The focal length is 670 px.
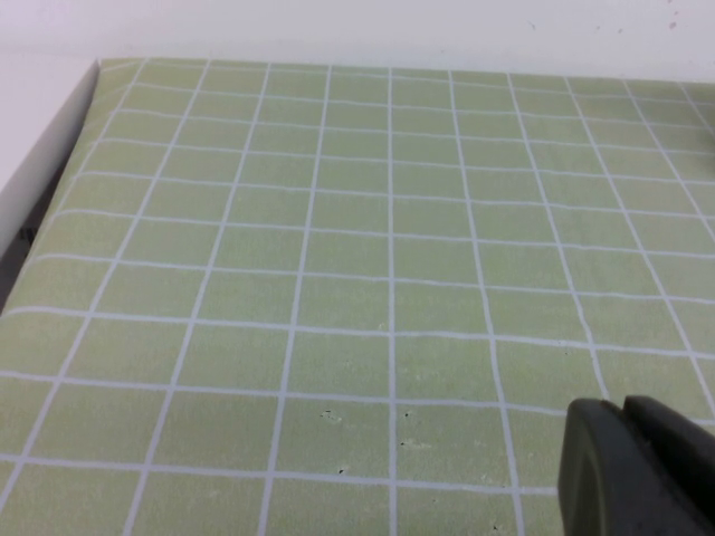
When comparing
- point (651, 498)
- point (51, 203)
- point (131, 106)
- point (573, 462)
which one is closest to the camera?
point (651, 498)

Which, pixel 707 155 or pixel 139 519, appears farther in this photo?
pixel 707 155

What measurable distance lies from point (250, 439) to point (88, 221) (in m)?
0.210

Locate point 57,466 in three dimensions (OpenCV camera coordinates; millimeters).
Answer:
(-136, 87, 313)

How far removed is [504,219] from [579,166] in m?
0.101

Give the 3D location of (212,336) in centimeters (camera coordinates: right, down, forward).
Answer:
(-7.8, 3.3, 37.8)

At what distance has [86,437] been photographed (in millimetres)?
325

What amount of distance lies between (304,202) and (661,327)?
244 millimetres

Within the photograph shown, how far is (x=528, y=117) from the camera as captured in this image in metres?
0.589

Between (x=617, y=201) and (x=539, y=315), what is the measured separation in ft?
0.487

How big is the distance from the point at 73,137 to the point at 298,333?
30.5cm

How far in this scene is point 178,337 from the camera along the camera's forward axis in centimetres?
37.6

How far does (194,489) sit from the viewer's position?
0.307 metres

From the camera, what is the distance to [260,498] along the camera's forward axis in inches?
12.02

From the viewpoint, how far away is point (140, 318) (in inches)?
15.17

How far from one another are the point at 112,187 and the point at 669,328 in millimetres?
378

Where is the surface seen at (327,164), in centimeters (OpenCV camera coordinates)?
(-1.9, -8.6, 51.8)

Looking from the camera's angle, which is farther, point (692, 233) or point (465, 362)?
point (692, 233)

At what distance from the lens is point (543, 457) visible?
1.078 feet

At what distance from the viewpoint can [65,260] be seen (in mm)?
419

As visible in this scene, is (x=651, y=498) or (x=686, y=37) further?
(x=686, y=37)

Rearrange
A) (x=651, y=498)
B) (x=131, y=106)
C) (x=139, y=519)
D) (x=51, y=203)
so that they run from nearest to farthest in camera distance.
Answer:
(x=651, y=498) < (x=139, y=519) < (x=51, y=203) < (x=131, y=106)

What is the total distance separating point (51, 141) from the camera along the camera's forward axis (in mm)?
528
